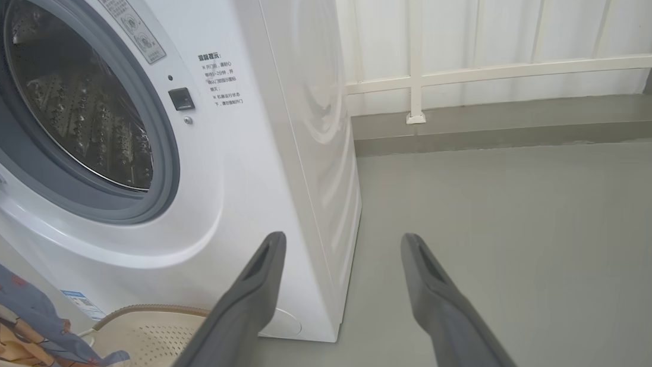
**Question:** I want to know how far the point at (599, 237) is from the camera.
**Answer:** Estimated at 61.8 cm.

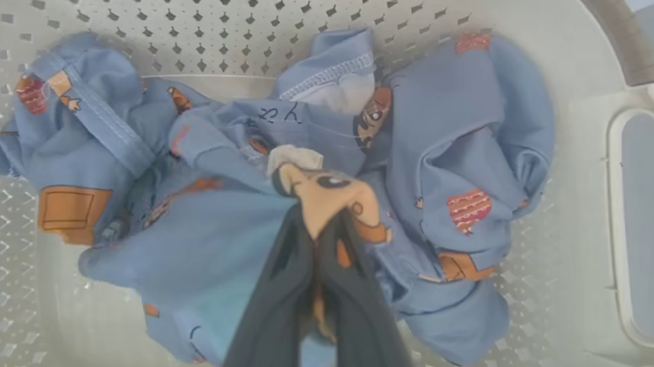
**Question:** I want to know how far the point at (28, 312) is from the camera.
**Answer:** Estimated at 20.3 cm.

